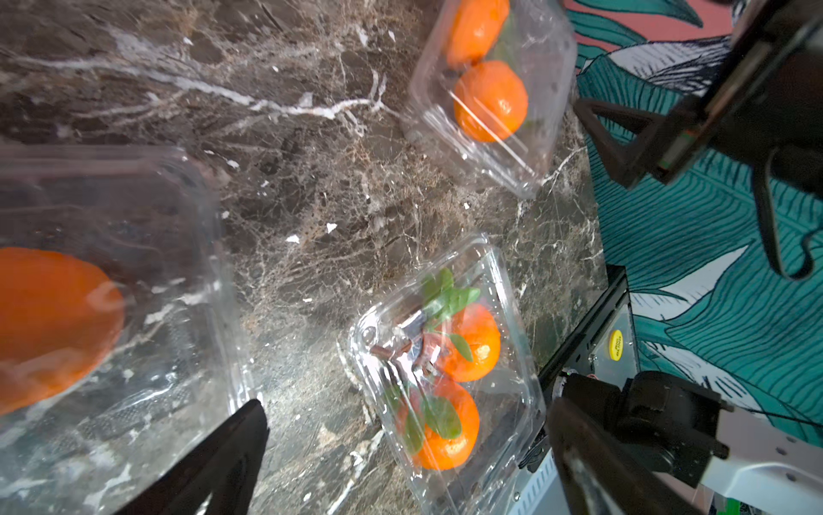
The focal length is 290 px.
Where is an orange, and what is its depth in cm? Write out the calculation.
Location: (478, 27)
Edges: (452, 25), (496, 39)
Apparent size = √((496 − 452)² + (39 − 25)²) = 46 px
True size ≈ 3.8 cm
Depth = focal length × true size ÷ apparent size = 290 × 3.8 ÷ 46 = 24.0 cm
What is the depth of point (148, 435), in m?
0.149
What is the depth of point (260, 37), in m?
0.183
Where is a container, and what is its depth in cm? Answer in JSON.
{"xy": [438, 431], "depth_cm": 18.7}
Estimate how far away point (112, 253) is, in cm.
14.2
